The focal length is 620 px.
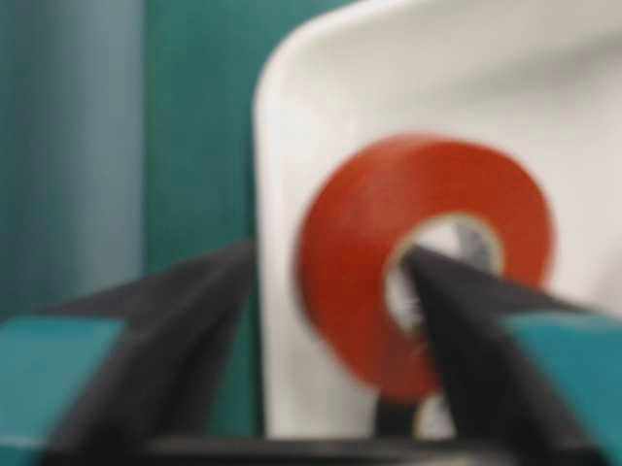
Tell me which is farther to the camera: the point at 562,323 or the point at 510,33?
the point at 510,33

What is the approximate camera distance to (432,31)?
8.50 inches

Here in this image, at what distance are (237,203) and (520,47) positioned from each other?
0.422 feet

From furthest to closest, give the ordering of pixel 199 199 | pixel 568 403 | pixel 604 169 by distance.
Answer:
pixel 199 199
pixel 604 169
pixel 568 403

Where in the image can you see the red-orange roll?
[350,252]

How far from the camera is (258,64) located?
0.273 metres

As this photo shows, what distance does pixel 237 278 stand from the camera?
0.151 meters

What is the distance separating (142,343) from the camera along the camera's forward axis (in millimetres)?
100

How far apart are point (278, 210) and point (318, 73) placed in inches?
2.16

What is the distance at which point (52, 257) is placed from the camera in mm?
282

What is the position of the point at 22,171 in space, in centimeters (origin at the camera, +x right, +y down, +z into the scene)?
(-13.0, -2.7, 28.7)

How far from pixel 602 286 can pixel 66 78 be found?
0.241 metres

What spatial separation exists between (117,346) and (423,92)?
174 mm

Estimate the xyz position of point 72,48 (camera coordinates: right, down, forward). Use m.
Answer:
(-0.107, -0.085, 0.288)

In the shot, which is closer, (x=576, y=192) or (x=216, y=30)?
(x=576, y=192)

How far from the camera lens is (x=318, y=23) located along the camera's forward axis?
21.9 centimetres

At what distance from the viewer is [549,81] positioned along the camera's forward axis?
0.217 meters

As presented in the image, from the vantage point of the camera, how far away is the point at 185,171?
28.3cm
